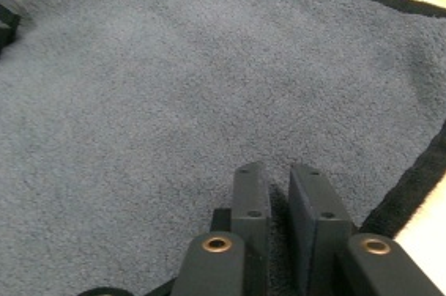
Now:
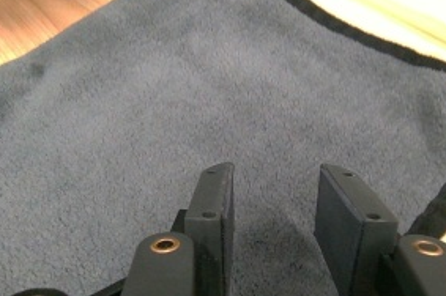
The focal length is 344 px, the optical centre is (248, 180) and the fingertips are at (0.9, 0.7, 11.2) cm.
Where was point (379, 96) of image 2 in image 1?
[366, 47]
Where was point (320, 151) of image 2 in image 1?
[304, 106]
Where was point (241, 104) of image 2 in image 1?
[220, 59]
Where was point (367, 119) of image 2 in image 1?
[353, 71]
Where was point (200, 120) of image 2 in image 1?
[176, 76]
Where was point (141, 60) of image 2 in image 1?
[112, 17]
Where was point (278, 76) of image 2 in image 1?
[259, 29]
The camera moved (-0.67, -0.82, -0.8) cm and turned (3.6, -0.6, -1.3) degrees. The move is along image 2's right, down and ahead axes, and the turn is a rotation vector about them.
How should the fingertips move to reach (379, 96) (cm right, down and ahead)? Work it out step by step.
In image 1: (366, 47)
Lens distortion: small
Without the rotation = (366, 47) rotated by (-3.6, 0.6, 1.3) degrees = (370, 74)
Parallax in y = 74 - 96 = -22 px
Pixels from centre = 74 - 180 = -106 px
Depth = (focal length * move down - pixels from centre * move ahead) / parallax = (344 * (-0.82) - (-106) * (-0.8)) / (-22) = (-282.08 - 84.8) / (-22) = -366.88 / (-22) = 16.7 cm
Right of the camera = (x - centre x) * depth / focal length = (379 - 248) * 16.7 / 344 = 6.4 cm
Down from the camera = (y - centre y) * depth / focal length = (96 - 180) * 16.7 / 344 = -4.1 cm
Offset = (right, down, depth) - fingertips = (6.4, -4.1, 16.7) - (0.9, 0.7, 11.2) = (5.5, -4.8, 5.5) cm
Between the fingers? no
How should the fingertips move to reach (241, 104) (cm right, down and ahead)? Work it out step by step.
In image 1: (220, 59)
Lens distortion: small
Without the rotation = (220, 59) rotated by (-3.6, 0.6, 1.3) degrees = (227, 82)
Parallax in y = 82 - 104 = -22 px
Pixels from centre = 82 - 180 = -98 px
Depth = (focal length * move down - pixels from centre * move ahead) / parallax = (344 * (-0.82) - (-98) * (-0.8)) / (-22) = (-282.08 - 78.4) / (-22) = -360.48 / (-22) = 16.4 cm
Right of the camera = (x - centre x) * depth / focal length = (241 - 248) * 16.4 / 344 = -0.3 cm
Down from the camera = (y - centre y) * depth / focal length = (104 - 180) * 16.4 / 344 = -3.6 cm
Offset = (right, down, depth) - fingertips = (-0.3, -3.6, 16.4) - (0.9, 0.7, 11.2) = (-1.2, -4.3, 5.2) cm
Between the fingers? no
